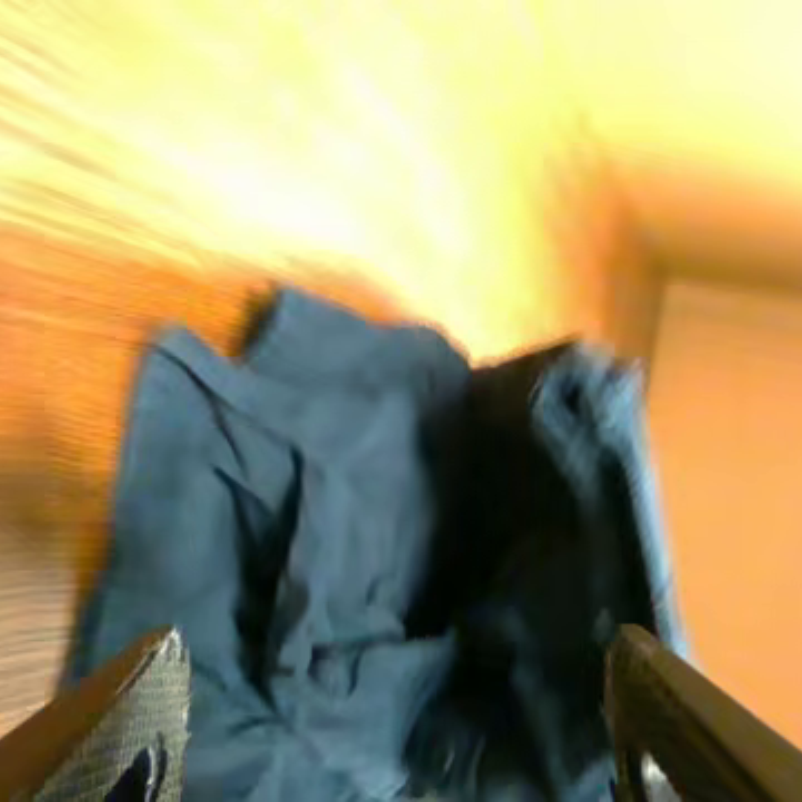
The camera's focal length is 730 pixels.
fingertip approach distance the black cloth @ (388,538)	21 cm
